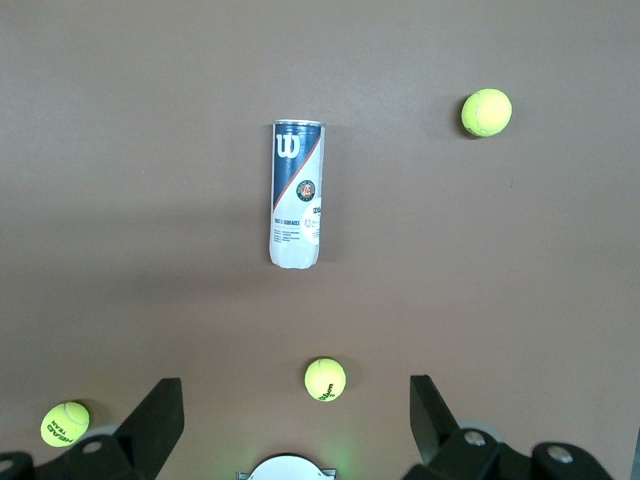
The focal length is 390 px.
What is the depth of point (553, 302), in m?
0.668
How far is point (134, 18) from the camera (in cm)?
53.6
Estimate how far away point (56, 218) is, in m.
0.599
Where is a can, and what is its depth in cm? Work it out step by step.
Position in the image: (298, 139)
Opposite edges: (294, 267), (299, 120)
Span in pixels = √((299 - 294)² + (267 - 120)²) = 147 px
Physical span ≈ 20.5 cm
Depth = focal length × physical span / span in pixels = 390 × 20.5 / 147 = 54.4 cm
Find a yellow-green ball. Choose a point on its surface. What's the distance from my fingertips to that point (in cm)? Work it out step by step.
Where the fingertips would meet: pixel (297, 382), depth ≈ 16.4 cm
Yellow-green ball: pixel (487, 107), depth ≈ 53.2 cm
Forward = object depth - fingertip depth = 53.2 - 16.4 = 36.8 cm
Right of the fingertips ≈ 23.9 cm
Down from the fingertips ≈ -24.5 cm
Straight-line distance = √(forward² + right² + down²) = √(36.8² + 23.9² + (-24.5)²) = 50.3 cm
